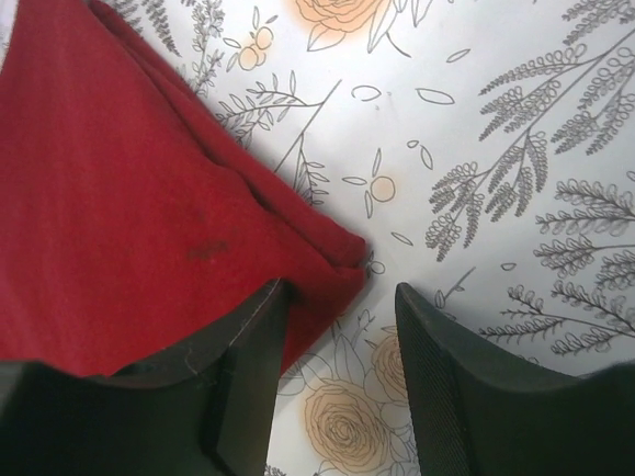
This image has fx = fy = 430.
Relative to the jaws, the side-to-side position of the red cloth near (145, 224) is 7.7 centimetres left.
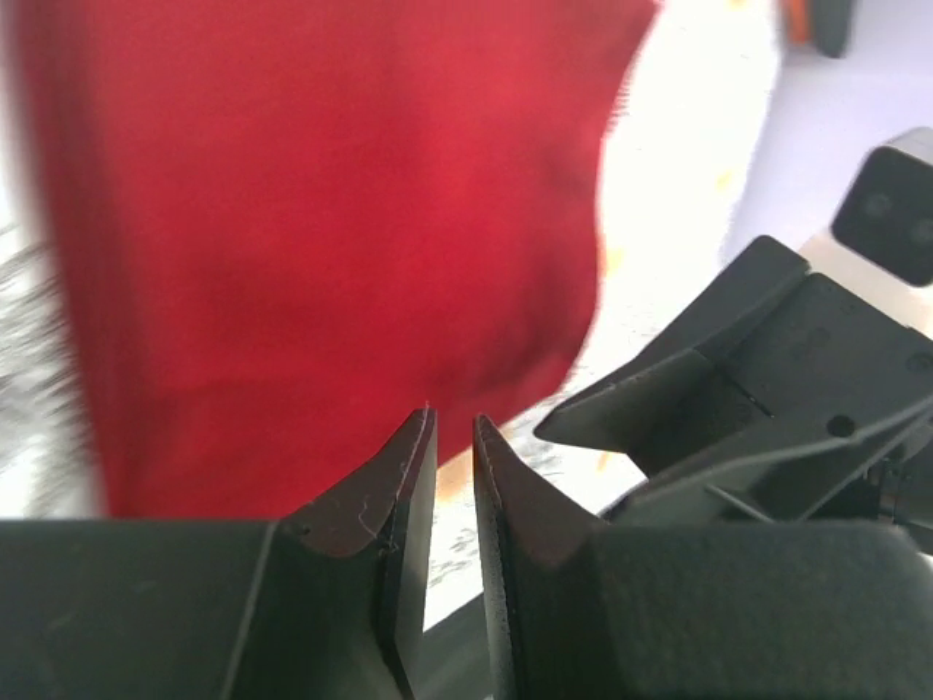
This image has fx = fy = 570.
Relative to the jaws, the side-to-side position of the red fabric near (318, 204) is 3.7 centimetres left.
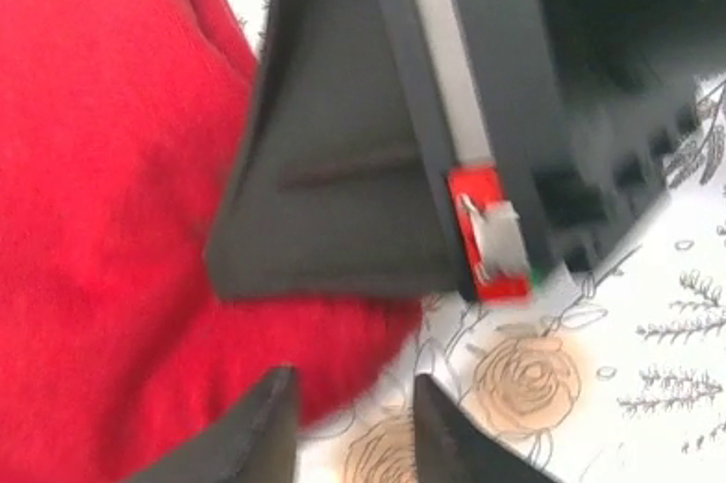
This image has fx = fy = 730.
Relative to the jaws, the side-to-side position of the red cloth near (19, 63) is 8.5 centimetres left.
